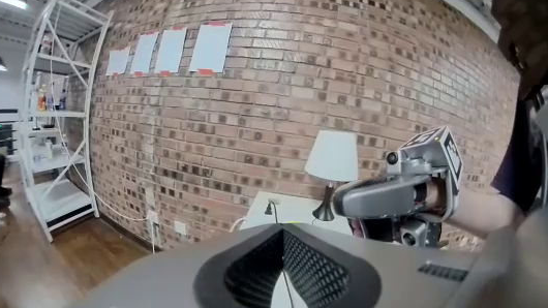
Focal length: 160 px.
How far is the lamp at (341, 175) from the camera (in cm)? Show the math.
Physical size ≈ 15.4 cm
Endpoints: (314, 175), (357, 175)
Apparent size = 357 − 314 = 43 px
Depth = focal length × physical size / apparent size = 160 × 15.4 / 43 = 57.3 cm
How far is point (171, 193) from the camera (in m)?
0.84
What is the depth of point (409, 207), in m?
0.12
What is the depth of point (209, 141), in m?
0.79
